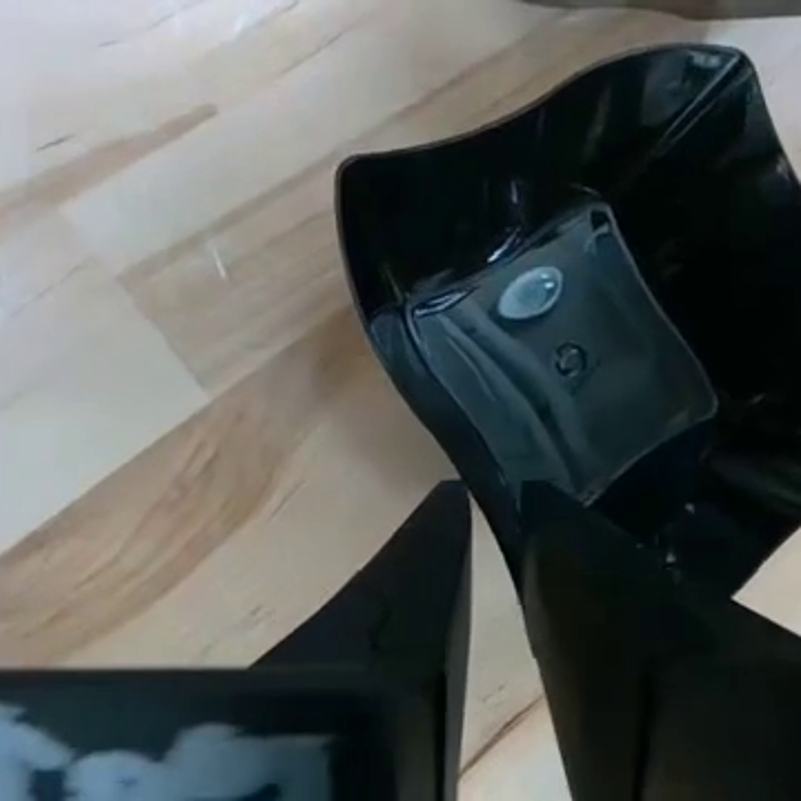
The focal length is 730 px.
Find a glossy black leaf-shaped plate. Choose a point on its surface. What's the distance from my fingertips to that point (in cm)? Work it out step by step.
Where the fingertips would meet: at (512, 525), depth: about 10.9 cm
Glossy black leaf-shaped plate: at (630, 334), depth: about 14.4 cm
Ahead = object depth - fingertip depth = 14.4 - 10.9 = 3.5 cm
Right of the fingertips: about 2.7 cm
Down from the fingertips: about -3.2 cm
Distance = sqrt(ahead^2 + right^2 + down^2) = sqrt(3.5^2 + 2.7^2 + (-3.2)^2) = 5.5 cm
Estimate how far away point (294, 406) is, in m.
0.136
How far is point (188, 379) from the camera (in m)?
0.131
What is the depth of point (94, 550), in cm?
12.3
